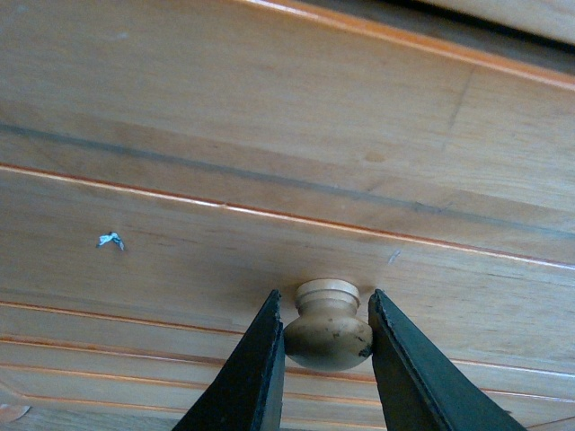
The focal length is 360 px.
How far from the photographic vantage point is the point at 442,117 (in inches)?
2.22

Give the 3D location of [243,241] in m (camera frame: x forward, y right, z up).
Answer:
(0.083, -0.010, -0.005)

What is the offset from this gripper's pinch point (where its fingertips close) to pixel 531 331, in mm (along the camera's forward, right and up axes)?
(12, 69, -13)

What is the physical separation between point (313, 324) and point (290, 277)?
0.047ft

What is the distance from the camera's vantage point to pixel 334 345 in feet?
0.274

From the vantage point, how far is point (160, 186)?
0.230ft

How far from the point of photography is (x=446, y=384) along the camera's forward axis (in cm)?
6.5

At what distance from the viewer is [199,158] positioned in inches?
2.54

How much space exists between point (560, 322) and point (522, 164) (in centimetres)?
7.3

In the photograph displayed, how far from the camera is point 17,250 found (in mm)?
89

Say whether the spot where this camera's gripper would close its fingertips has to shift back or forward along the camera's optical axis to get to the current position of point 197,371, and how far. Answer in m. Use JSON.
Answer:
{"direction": "forward", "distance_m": 0.063}

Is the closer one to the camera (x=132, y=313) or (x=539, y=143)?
(x=539, y=143)

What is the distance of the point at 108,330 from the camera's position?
5.06 inches

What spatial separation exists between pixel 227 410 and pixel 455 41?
0.067m

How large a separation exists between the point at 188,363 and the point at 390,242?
114mm

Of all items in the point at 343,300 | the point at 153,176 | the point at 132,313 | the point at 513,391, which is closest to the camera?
the point at 153,176

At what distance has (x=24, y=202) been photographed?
75 mm

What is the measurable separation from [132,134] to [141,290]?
0.056 m

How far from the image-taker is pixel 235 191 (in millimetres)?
71

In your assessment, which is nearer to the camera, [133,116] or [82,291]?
[133,116]

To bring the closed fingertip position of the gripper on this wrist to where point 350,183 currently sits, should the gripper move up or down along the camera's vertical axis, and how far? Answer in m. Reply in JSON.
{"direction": "up", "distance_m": 0.029}

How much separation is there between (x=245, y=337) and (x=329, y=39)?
0.061 metres

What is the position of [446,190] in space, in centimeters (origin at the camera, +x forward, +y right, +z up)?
(6.8, 3.0, 0.6)

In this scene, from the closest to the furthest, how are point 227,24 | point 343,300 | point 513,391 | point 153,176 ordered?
1. point 227,24
2. point 153,176
3. point 343,300
4. point 513,391

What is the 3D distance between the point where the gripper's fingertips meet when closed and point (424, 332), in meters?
0.043

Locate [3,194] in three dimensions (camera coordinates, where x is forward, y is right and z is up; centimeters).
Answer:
(7.3, -5.9, 0.5)

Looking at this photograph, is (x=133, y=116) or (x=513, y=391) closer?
(x=133, y=116)
